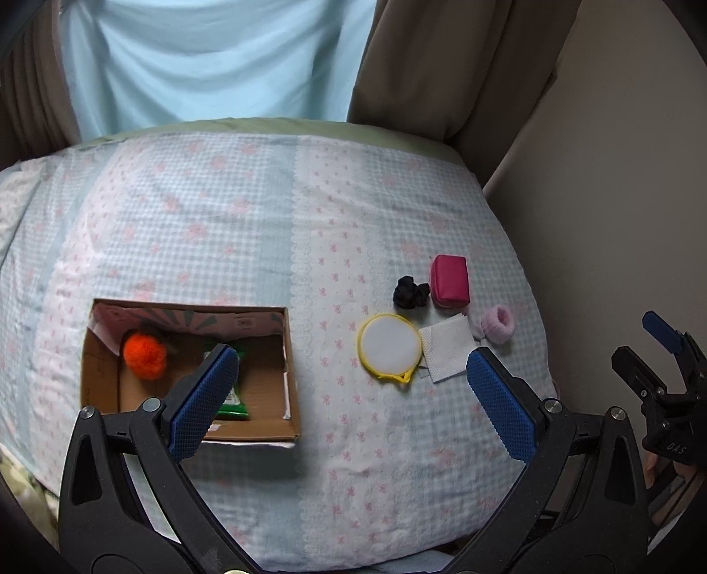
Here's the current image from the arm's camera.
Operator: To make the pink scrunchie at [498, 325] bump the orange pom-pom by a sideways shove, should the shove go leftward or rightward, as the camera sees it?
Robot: leftward
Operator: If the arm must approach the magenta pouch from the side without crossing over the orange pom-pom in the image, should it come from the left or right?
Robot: right
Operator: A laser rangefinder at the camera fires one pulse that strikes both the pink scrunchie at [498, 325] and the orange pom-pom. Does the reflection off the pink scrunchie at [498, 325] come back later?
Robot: yes
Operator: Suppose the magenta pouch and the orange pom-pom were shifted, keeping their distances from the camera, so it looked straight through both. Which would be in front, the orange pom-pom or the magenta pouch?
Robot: the orange pom-pom
